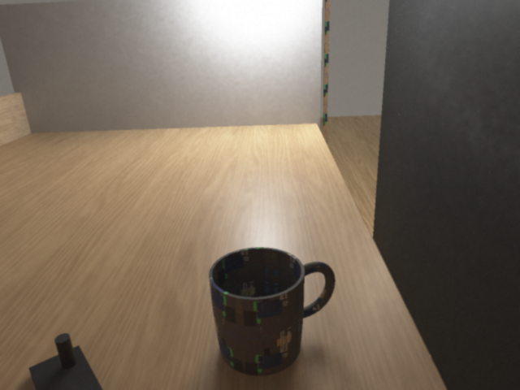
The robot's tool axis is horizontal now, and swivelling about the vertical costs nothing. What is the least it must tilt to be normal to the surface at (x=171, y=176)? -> 90 degrees
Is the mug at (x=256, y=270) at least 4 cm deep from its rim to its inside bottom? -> yes
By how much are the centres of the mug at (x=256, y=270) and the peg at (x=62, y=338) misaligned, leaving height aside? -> 17 cm
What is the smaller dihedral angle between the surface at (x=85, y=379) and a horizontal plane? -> 0 degrees
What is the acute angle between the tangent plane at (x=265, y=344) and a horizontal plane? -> 87 degrees
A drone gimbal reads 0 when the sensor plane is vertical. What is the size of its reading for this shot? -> 22 degrees
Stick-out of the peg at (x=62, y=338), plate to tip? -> 3 cm
